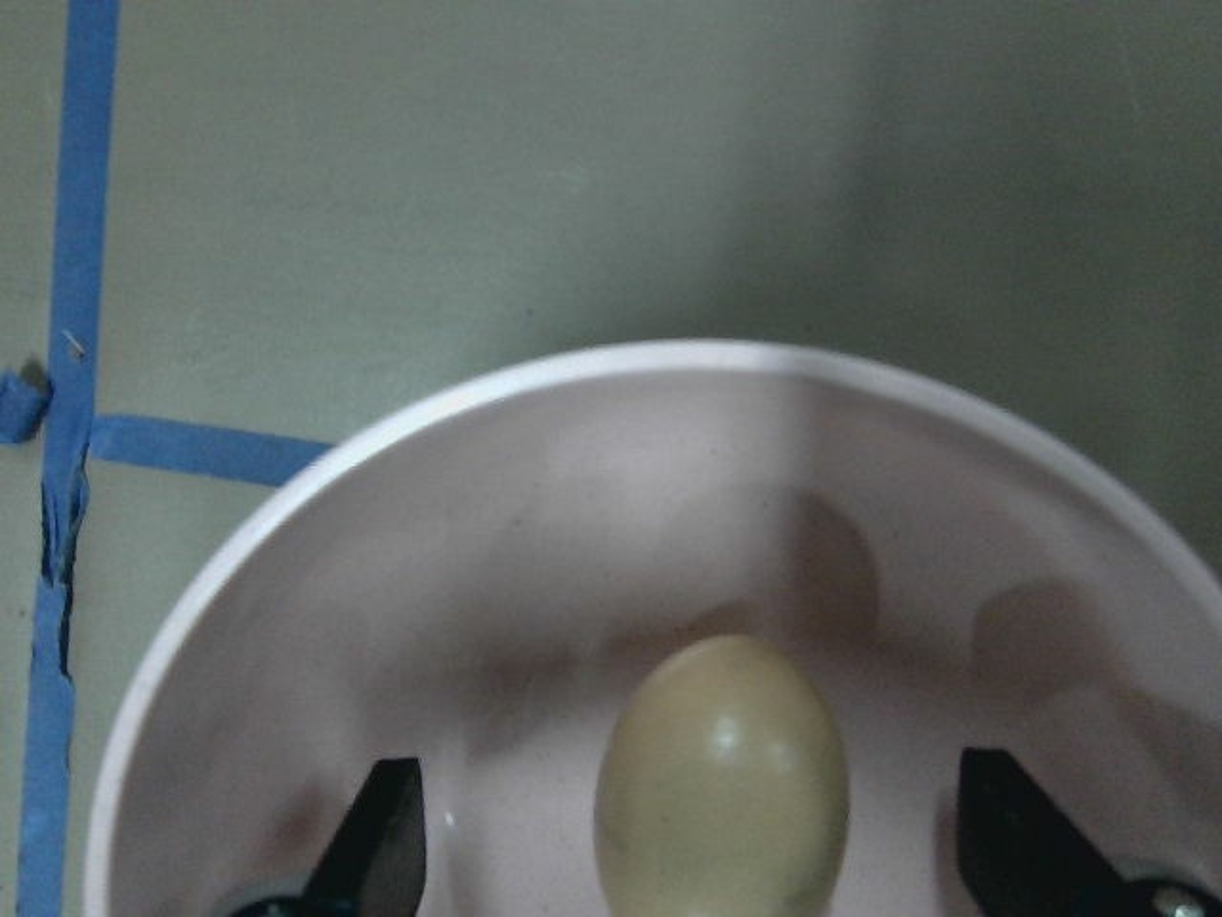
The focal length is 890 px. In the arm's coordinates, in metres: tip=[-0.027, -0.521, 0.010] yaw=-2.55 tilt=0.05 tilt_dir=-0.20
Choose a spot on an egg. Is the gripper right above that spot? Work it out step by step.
Egg: pixel (720, 780)
Going straight down, the gripper lands at: (684, 779)
Offset right in the image ≈ 0.005 m
Offset up in the image ≈ 0.009 m
Image right, in the arm's axes = (cos(yaw), sin(yaw)) = (cos(-2.55), sin(-2.55)) = (-0.830, -0.558)
Image up, in the arm's axes = (-sin(yaw), cos(yaw)) = (0.558, -0.830)
Move = offset right × image right + offset up × image up = 0.005 × (-0.830, -0.558) + 0.009 × (0.558, -0.830) = (0.001, -0.010) m
Target = tip + move = (-0.027, -0.521) + (0.001, -0.010) = (-0.026, -0.531) m
Length of the move = √(0.001² + (-0.010)²) = 0.010 m
Lined up (within 0.02 m)? 0.010 < 0.02, so yes
